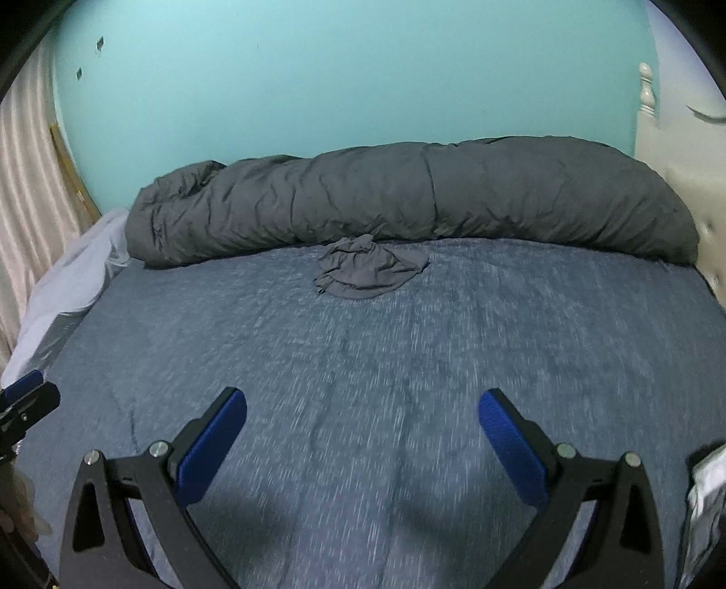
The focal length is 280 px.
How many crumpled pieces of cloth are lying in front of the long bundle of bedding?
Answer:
There is one crumpled piece of cloth.
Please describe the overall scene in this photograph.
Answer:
The photograph shows a bed with a blue-grey cover and a long, dark grey bundle of bedding lying across its far side, with a small crumpled grey cloth in front of it. Behind the bed is a turquoise wall, with a pale curtain on the left and part of a white headboard on the right. Black gripper fingers with blue pads extend into the foreground.
So is pixel [133, 215] further from the camera than 1000 millimeters, would you say? Reply YES or NO.
Answer:
NO
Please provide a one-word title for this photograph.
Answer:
Bed
